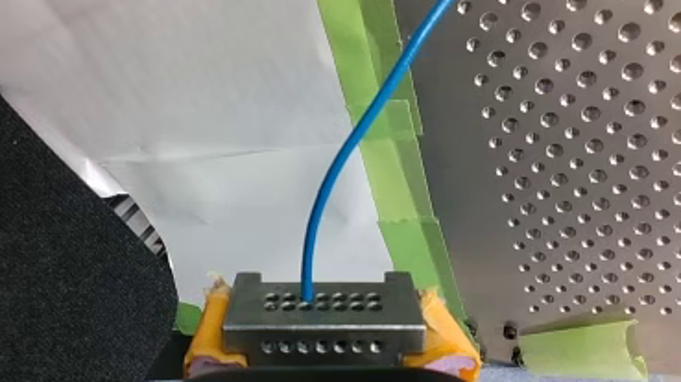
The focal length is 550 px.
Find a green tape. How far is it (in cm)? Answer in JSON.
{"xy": [578, 351], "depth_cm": 39.4}
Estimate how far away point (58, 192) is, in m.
0.520
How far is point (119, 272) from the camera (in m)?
0.545
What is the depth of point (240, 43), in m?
0.347
